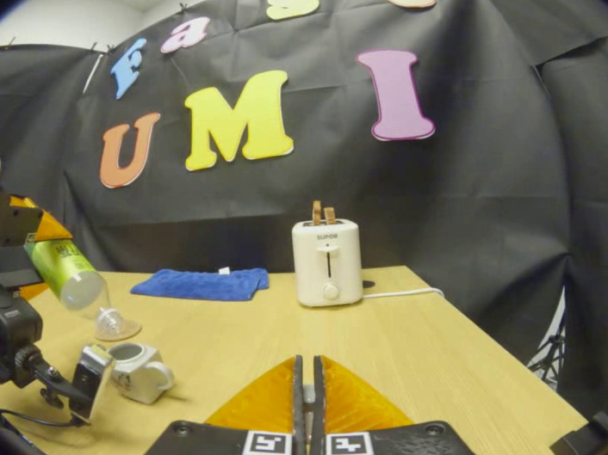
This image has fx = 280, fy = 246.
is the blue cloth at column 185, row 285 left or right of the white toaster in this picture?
left
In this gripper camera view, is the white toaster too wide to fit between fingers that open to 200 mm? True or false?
false
